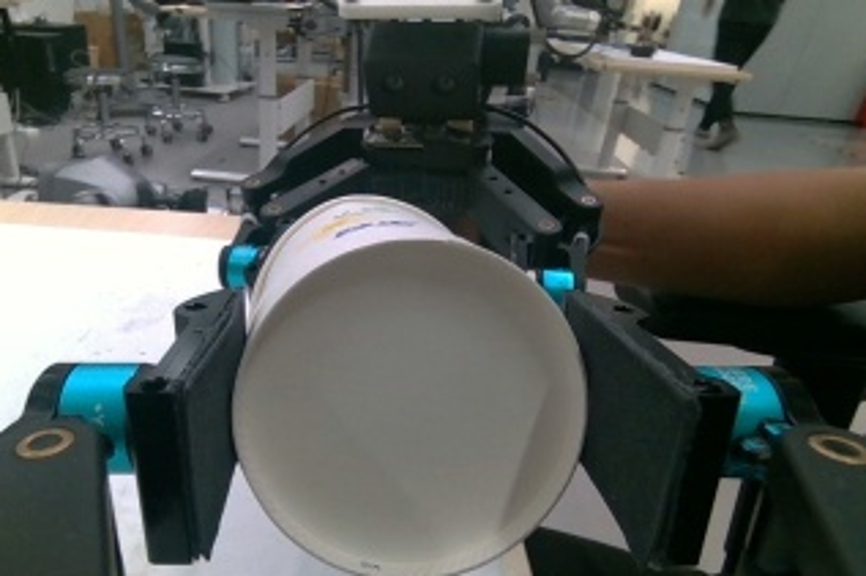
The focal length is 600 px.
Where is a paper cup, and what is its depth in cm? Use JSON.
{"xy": [411, 389], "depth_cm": 9.0}
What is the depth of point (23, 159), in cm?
289.6
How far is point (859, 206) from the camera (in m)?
0.321
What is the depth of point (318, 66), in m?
3.661
